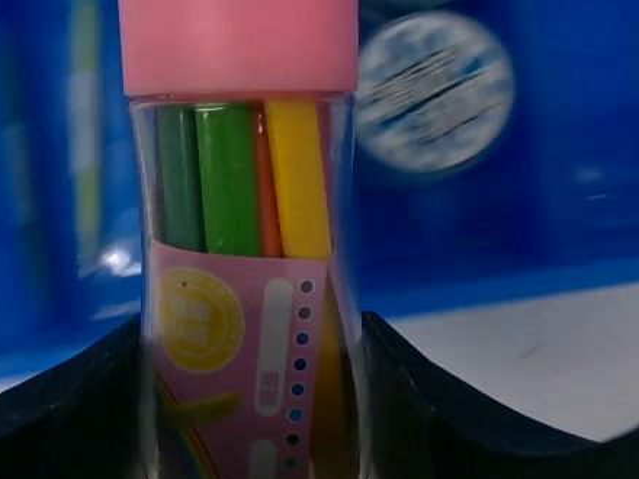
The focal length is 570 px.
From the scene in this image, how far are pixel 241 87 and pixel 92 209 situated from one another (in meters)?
0.217

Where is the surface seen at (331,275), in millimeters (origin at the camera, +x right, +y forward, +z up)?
(2, 104, -6)

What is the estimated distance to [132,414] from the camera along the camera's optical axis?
0.372 feet

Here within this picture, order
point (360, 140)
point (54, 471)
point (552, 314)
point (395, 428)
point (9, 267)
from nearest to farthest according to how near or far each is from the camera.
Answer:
point (54, 471)
point (395, 428)
point (360, 140)
point (9, 267)
point (552, 314)

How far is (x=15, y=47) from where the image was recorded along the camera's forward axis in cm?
28.0

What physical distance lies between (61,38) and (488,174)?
22.7 cm

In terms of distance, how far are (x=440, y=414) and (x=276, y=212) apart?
0.042m

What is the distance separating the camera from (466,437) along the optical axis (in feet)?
0.233

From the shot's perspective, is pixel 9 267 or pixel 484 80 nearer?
pixel 484 80

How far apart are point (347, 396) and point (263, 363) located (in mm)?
20

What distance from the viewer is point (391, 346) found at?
11.7 centimetres

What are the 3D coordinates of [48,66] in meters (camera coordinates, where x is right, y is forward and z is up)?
(-0.138, 0.282, 0.088)

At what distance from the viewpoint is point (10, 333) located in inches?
9.76

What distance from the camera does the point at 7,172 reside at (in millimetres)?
271

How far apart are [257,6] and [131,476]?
0.094 meters

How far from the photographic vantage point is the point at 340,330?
0.108m

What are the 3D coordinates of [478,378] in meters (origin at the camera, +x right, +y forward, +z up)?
(0.083, 0.304, -0.073)

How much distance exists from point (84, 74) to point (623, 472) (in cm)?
29.1

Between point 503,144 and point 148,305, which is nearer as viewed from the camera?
point 148,305

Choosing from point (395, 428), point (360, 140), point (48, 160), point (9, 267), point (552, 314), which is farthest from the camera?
point (552, 314)

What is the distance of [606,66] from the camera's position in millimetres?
296

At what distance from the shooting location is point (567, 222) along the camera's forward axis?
29.7 centimetres

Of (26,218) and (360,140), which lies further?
(26,218)
